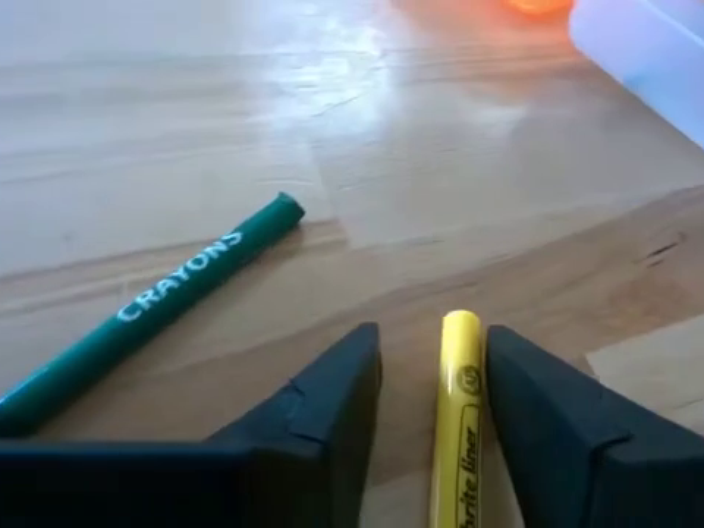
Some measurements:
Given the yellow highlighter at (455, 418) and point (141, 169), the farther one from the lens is point (141, 169).
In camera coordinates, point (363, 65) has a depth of 6 inches.
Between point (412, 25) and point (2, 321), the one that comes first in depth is point (2, 321).
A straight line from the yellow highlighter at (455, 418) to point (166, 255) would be 3 inches long.
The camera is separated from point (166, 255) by 4 inches.
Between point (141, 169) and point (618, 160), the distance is 5 inches.
